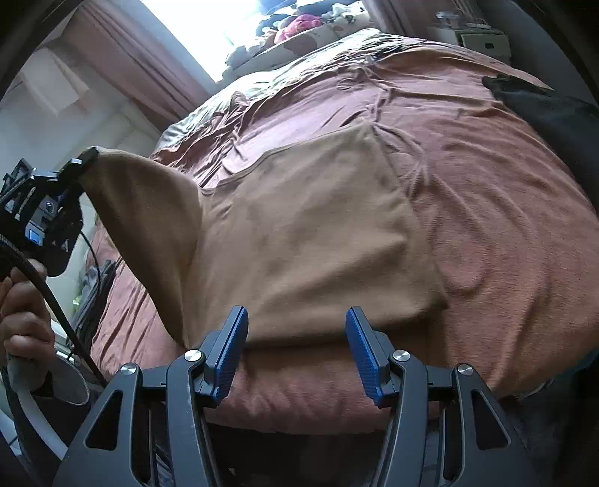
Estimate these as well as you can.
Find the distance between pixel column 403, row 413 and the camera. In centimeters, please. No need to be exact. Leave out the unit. 5
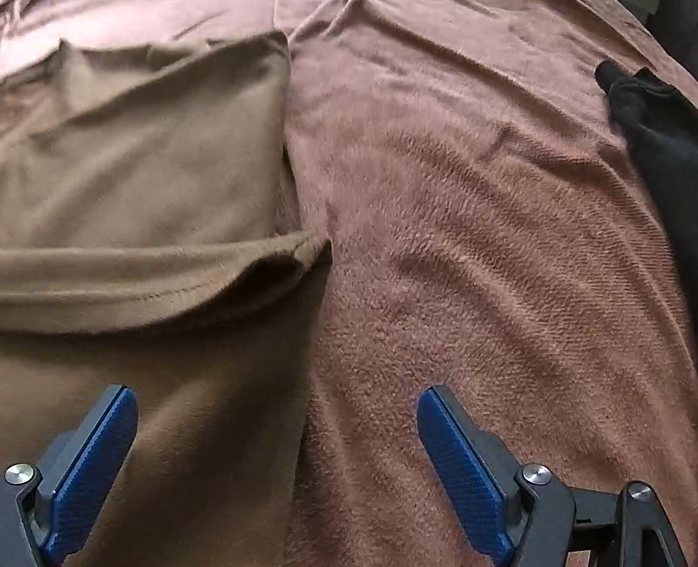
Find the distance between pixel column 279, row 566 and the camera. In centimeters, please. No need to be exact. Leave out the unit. 13
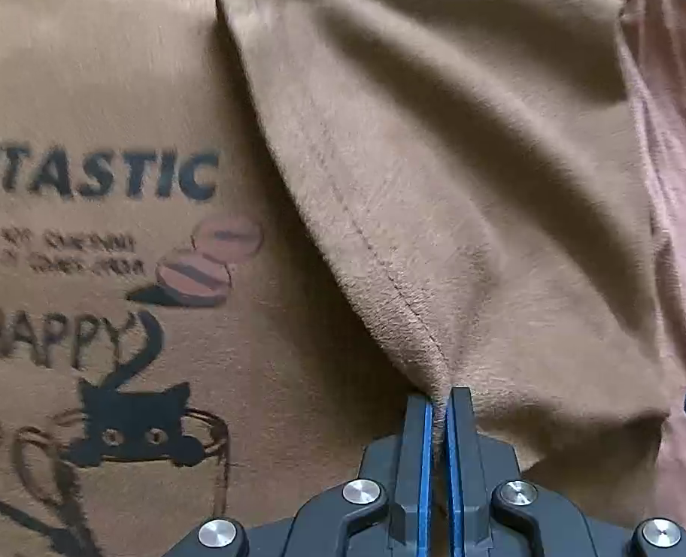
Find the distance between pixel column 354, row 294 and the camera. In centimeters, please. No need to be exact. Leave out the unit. 12
